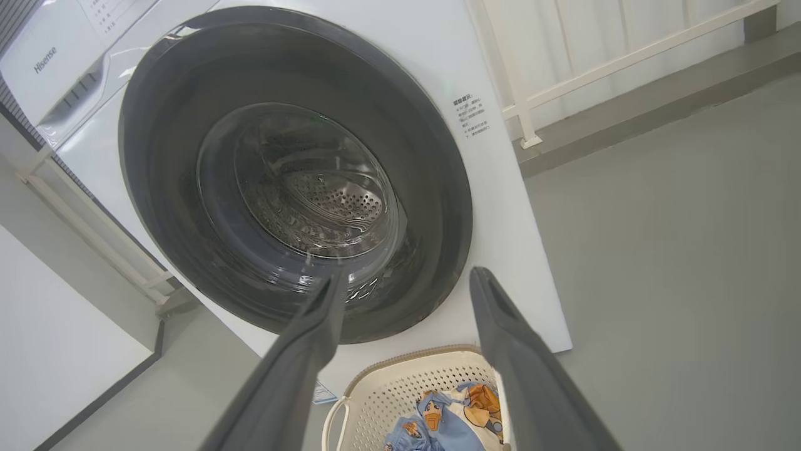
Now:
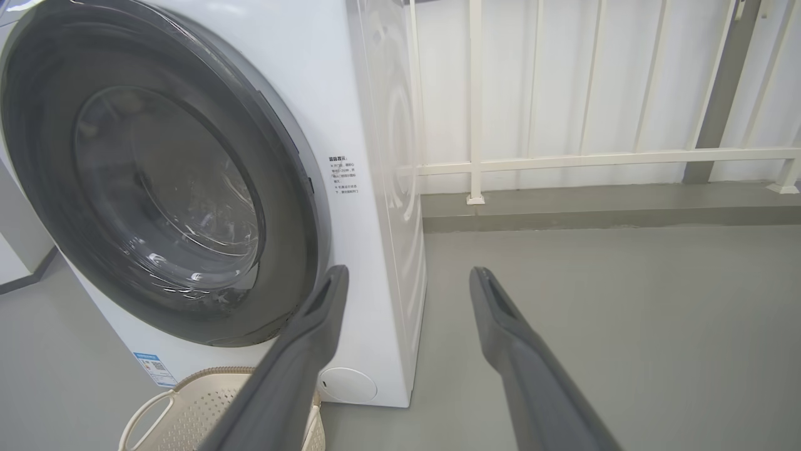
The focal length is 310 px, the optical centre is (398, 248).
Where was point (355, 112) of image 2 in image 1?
[473, 41]
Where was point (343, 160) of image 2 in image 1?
[468, 99]
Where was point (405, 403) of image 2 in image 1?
[570, 345]
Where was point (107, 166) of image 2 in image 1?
[228, 205]
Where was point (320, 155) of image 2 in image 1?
[442, 103]
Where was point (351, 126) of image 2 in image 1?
[471, 59]
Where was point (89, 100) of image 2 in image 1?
[205, 140]
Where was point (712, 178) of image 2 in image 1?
[779, 25]
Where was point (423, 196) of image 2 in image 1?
hidden
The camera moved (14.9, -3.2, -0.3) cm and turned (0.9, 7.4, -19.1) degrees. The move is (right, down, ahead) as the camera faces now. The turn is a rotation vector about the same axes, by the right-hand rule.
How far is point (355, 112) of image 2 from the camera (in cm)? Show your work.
In image 1: (473, 41)
Lens distortion: small
Without the rotation = (473, 41) rotated by (-0.9, -7.4, 19.1) degrees = (491, 83)
Disparity in x = 491 − 355 = 136 px
Pixels from centre = 491 − 398 = 93 px
Depth = (focal length × move right − pixels from centre × move ahead) ÷ disparity = (310 × 14.9 − 93 × (-0.3)) ÷ 136 = (4619 − (-27.9)) ÷ 136 = 4646.9 ÷ 136 = 34.2 cm
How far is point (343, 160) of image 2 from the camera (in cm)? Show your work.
In image 1: (468, 99)
Lens distortion: small
Without the rotation = (468, 99) rotated by (-0.9, -7.4, 19.1) degrees = (469, 133)
Disparity in x = 469 − 343 = 126 px
Pixels from centre = 469 − 398 = 71 px
Depth = (focal length × move right − pixels from centre × move ahead) ÷ disparity = (310 × 14.9 − 71 × (-0.3)) ÷ 126 = (4619 − (-21.3)) ÷ 126 = 4640.3 ÷ 126 = 36.8 cm
